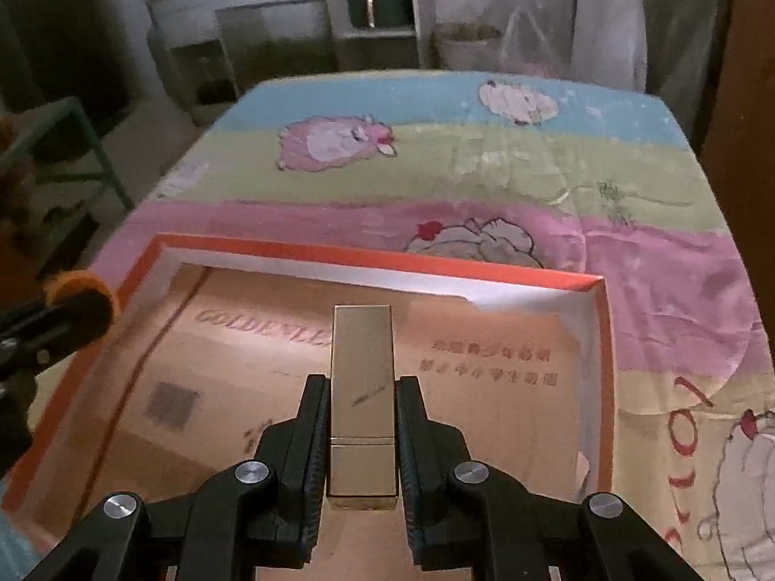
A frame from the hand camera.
(1) Would swinging the camera right bring the tray located at 600,357 closer to the middle of the image?
Solution: Yes.
(2) To set a cup down right next to the tray located at 600,357, which side of the image should it go on, left or right?
Solution: Right.
